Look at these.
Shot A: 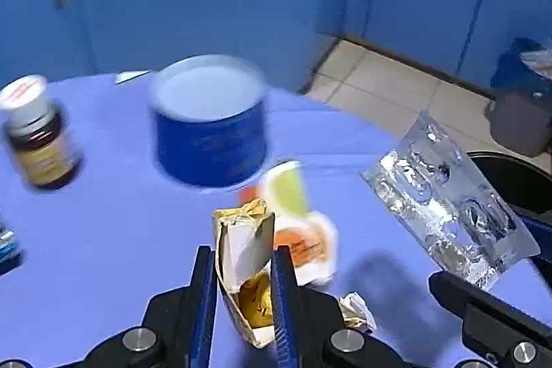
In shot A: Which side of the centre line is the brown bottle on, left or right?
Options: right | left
left
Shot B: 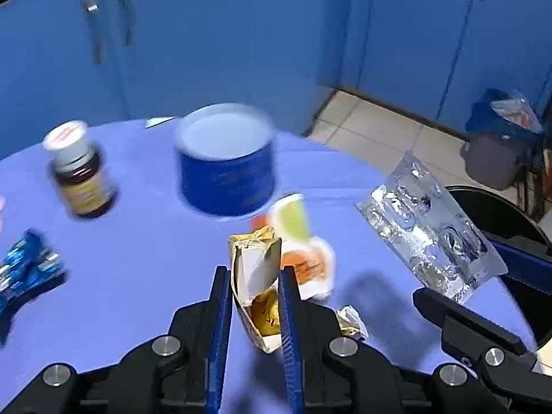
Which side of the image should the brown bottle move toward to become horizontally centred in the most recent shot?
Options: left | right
right
